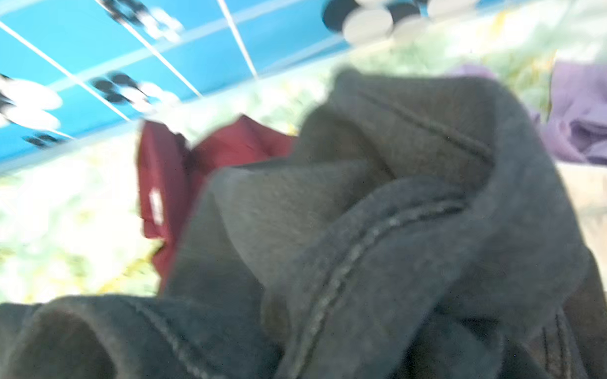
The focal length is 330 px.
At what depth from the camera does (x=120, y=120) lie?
0.463 metres

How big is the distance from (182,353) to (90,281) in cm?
39.4

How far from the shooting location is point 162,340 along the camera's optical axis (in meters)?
0.069

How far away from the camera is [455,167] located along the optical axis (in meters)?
0.068

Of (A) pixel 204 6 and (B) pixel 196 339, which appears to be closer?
(B) pixel 196 339

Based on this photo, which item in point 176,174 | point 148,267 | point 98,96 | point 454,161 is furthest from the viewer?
point 98,96

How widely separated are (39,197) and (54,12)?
0.234 m

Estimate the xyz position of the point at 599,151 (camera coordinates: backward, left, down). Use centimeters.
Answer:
(-24.5, -22.2, -2.7)

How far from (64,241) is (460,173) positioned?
47.6cm

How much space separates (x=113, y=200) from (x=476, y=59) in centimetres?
42.7

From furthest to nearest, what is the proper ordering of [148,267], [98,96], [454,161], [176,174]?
1. [98,96]
2. [148,267]
3. [176,174]
4. [454,161]

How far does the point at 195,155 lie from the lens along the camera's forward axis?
33.9 centimetres

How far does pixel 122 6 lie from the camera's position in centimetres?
31.2

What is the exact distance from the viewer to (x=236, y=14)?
338 mm

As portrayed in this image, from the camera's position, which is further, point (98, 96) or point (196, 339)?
point (98, 96)

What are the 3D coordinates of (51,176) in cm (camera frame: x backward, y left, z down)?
(-43.5, 32.7, -1.7)

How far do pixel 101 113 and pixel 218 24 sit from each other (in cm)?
22.5

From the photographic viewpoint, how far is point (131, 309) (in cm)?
7.2

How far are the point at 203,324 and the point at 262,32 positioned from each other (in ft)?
1.136

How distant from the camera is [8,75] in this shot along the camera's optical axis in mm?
375

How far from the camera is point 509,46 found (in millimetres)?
321

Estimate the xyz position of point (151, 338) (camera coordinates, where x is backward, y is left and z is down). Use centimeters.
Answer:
(-6.8, 3.1, 2.8)
